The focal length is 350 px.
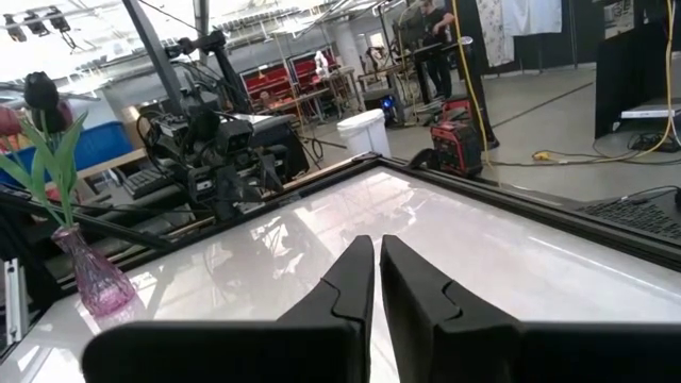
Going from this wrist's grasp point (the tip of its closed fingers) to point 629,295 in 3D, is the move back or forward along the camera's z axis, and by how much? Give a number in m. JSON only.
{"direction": "forward", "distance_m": 0.176}

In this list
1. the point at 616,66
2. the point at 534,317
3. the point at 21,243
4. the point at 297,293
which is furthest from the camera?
the point at 616,66

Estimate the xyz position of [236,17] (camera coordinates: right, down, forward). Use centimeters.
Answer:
(-139.2, -227.9, 439.7)

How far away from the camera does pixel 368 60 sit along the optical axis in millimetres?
4854

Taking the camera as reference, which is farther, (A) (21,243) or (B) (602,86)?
(B) (602,86)

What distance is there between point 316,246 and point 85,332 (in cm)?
37.5

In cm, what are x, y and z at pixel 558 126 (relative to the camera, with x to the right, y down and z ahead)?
(203.2, -64.5, 323.1)

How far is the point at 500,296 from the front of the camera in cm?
33.0

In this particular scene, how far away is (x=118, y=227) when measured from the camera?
2.218 feet

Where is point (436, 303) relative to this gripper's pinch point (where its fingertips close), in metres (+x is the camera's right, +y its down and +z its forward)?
(0.007, 0.002, -0.046)

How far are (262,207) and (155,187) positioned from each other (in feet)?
1.810

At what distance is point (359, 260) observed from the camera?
0.084 metres

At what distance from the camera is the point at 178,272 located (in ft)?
2.039

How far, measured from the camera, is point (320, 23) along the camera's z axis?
463.6 cm

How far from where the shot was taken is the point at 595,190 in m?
2.015

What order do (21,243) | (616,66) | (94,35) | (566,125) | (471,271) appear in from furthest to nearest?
(94,35), (566,125), (616,66), (21,243), (471,271)

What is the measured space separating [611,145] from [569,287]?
9.457ft

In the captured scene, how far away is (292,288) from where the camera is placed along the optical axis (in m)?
0.461

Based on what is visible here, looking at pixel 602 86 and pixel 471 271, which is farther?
pixel 602 86

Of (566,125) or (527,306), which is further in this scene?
(566,125)

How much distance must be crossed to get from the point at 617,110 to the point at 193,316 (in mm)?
3293

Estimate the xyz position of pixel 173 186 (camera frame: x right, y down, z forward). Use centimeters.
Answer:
(-55.1, -2.3, 110.2)

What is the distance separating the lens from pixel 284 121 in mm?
1365

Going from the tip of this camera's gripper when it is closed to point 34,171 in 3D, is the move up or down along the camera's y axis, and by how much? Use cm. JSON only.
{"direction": "up", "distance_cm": 5.0}

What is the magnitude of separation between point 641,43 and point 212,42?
2.938 meters

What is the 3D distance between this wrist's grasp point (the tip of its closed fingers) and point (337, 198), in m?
0.622

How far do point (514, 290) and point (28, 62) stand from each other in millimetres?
5238
